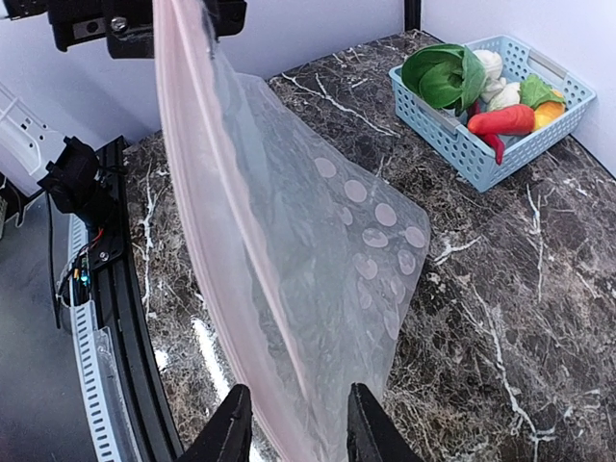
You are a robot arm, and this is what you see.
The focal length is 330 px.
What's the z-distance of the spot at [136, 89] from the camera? about 546 mm
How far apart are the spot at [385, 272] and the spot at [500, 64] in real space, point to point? about 398 mm
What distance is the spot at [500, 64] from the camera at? about 416 mm
